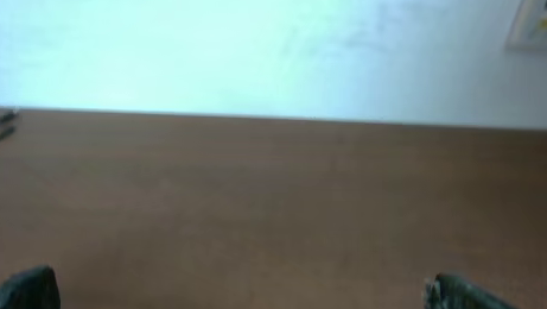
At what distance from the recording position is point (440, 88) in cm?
63.6

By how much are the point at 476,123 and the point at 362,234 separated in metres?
0.359

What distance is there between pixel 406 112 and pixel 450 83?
0.258 ft

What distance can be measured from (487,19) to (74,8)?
62.3cm

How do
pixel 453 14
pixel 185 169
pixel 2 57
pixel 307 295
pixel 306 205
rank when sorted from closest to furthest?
pixel 307 295
pixel 306 205
pixel 185 169
pixel 453 14
pixel 2 57

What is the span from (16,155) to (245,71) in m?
0.371

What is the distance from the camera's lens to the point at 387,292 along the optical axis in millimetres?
379

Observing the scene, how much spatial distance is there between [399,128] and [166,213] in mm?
404

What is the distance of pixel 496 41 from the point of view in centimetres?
59.2

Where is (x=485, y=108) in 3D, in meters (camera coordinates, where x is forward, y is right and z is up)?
(0.654, 0.348, 0.076)

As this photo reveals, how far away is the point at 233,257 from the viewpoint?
1.329 feet

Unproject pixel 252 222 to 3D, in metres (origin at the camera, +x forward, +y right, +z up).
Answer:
(0.449, -0.026, -0.079)

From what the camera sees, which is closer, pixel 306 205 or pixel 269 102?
pixel 306 205

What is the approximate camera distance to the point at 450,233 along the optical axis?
0.451 meters

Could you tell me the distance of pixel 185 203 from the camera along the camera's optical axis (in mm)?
472

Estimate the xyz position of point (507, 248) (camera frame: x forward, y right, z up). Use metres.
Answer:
(0.436, 0.253, -0.102)

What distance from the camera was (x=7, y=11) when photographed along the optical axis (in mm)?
578

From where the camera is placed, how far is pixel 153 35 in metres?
0.596

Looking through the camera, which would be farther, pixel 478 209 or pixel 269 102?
pixel 269 102

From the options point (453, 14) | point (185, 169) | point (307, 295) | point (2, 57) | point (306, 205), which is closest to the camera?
point (307, 295)

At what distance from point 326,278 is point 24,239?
0.332 meters

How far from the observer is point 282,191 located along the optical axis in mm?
501

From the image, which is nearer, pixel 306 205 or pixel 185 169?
pixel 306 205
